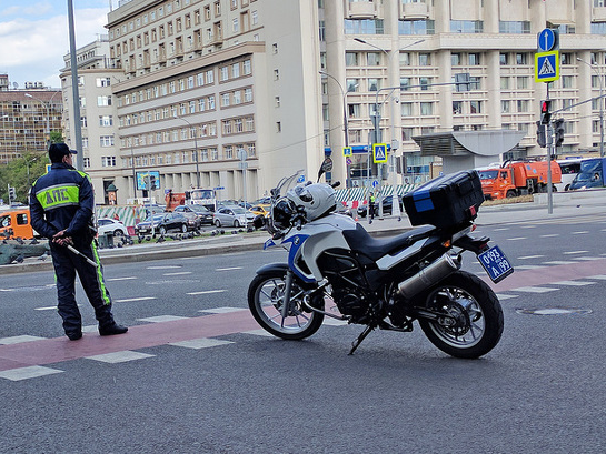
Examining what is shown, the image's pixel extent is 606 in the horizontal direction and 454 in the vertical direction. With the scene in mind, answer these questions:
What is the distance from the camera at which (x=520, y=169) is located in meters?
52.7

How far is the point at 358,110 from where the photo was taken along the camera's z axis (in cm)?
7729

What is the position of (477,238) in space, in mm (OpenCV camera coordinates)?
(1372, 87, 6642)

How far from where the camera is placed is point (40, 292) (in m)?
12.9

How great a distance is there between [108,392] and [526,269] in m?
8.64

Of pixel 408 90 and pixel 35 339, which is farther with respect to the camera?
pixel 408 90

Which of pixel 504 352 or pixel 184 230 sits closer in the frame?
pixel 504 352

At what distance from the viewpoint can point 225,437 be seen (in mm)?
4726

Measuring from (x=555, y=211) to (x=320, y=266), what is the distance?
91.7 feet

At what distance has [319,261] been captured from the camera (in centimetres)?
727

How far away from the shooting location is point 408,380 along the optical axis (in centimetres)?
603

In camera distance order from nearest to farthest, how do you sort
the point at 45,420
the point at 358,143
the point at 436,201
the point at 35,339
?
the point at 45,420 → the point at 436,201 → the point at 35,339 → the point at 358,143

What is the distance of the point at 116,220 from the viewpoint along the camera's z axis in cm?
4666

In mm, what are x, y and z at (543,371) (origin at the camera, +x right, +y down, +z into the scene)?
(1745, 1051, 6155)

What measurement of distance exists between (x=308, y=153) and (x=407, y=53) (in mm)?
13661

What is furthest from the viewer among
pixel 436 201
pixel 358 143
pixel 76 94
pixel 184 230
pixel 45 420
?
pixel 358 143

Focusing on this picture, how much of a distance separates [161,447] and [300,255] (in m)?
3.09

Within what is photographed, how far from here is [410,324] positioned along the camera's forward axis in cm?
696

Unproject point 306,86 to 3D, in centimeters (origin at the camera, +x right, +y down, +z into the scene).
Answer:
(29, -1241, 7368)

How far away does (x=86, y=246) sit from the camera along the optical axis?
8.16 meters

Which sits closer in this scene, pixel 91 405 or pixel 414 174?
pixel 91 405

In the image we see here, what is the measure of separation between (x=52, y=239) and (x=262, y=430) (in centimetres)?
396

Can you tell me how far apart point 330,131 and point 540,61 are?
52.2 m
